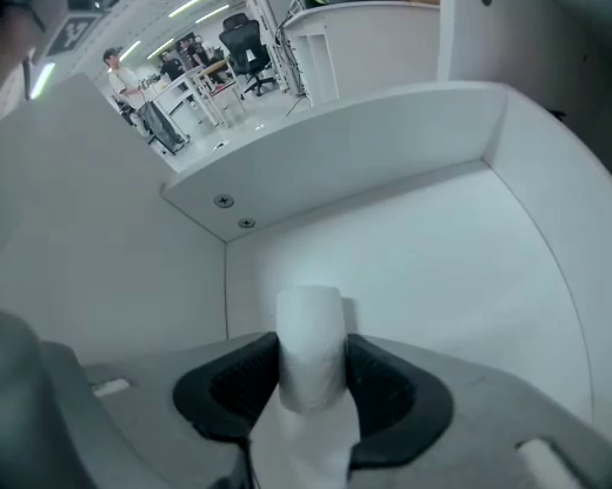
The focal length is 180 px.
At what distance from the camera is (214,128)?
6.193 ft

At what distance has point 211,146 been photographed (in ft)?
5.45

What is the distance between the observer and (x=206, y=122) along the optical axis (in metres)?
2.09

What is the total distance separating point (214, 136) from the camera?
1751 millimetres

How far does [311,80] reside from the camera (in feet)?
3.00

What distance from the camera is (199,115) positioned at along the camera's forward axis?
2.21m
